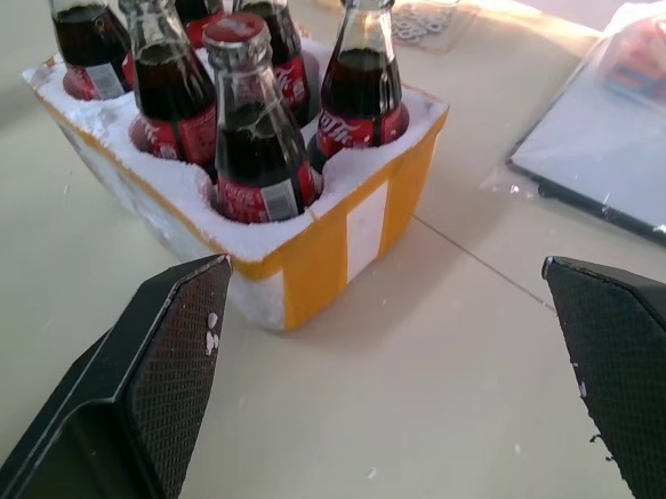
### Can you tell how far point x=119, y=123 is from the camera? Answer in m. Leave out the unit.
0.279

### Can you tell how far point x=594, y=198 is from the camera? Answer in m. Leave out the unit.
0.375

### Can you tell how far point x=147, y=86 is from the camera? Answer in m. Leave out the unit.
0.244

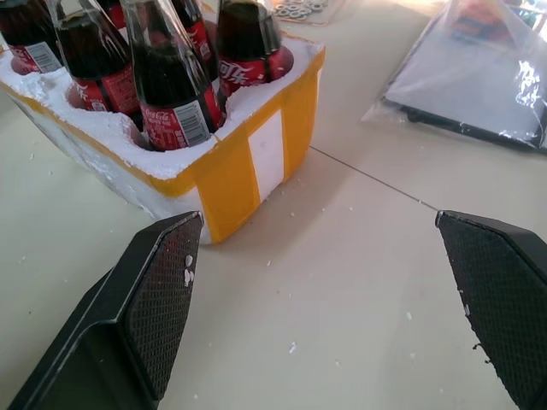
### Can you tell how far point x=166, y=14 is from the camera? Answer in m. Leave out the unit.
0.180

### Can you tell how far point x=400, y=61 is from the camera? Answer in m. Leave out the unit.
0.429

### Can you tell how far point x=227, y=23 is from the camera? Answer in m. Leave out the unit.
0.224

